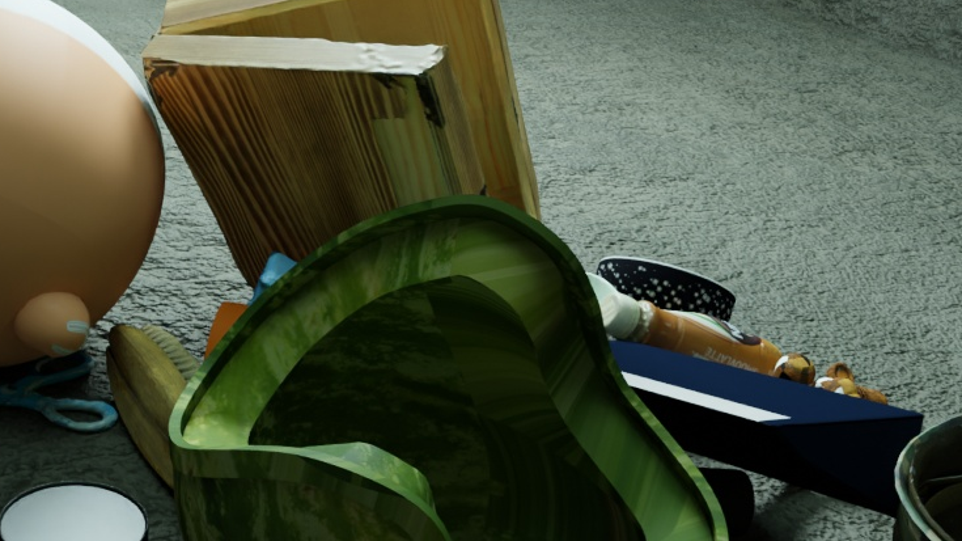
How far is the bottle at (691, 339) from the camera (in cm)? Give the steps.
Endpoints: (603, 306), (781, 352)
True span: about 14.5 cm
Span in the image = sqrt((781 - 603)^2 + (352 - 306)^2) = 184 px
Focal length: about 1200 px
Depth = focal length * true span / span in the image = 1200 * 14.5 / 184 = 94.6 cm
